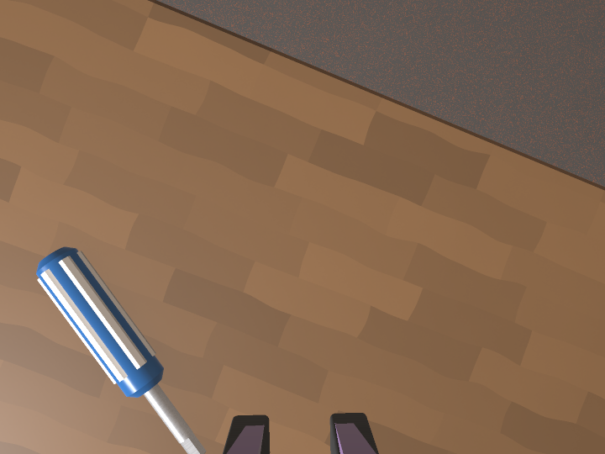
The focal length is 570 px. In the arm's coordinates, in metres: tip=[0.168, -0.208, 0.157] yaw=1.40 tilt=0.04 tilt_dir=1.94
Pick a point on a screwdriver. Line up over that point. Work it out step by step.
Screwdriver: pixel (110, 335)
Going straight down, the gripper lands at: (290, 346)
Gap right in the image ≈ -0.073 m
Gap up in the image ≈ 0.012 m
Image right, in the arm's axes = (cos(yaw), sin(yaw)) = (cos(1.40), sin(1.40)) = (0.170, 0.985)
Image up, in the arm's axes = (-sin(yaw), cos(yaw)) = (-0.985, 0.170)
Move = gap right × image right + gap up × image up = -0.073 × (0.170, 0.985) + 0.012 × (-0.985, 0.170) = (-0.024, -0.070) m
Target = tip + move = (0.168, -0.208) + (-0.024, -0.070) = (0.144, -0.278) m
Length of the move = √((-0.024)² + (-0.070)²) = 0.074 m
Lined up before moving (within 0.02 m)? 0.074 ≥ 0.02, so no
